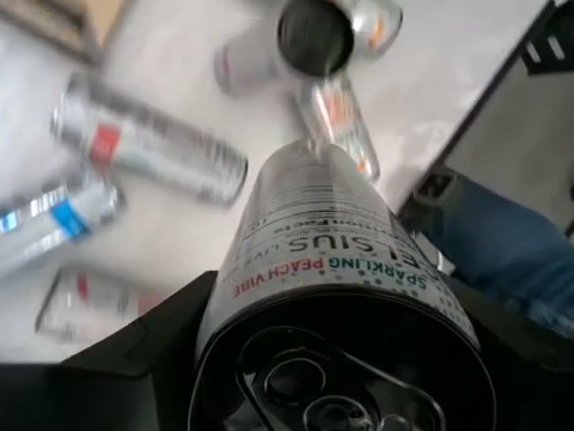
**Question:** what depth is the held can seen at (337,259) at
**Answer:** 70 mm

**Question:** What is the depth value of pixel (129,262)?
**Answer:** 380 mm

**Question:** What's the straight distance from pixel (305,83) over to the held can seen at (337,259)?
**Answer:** 205 mm

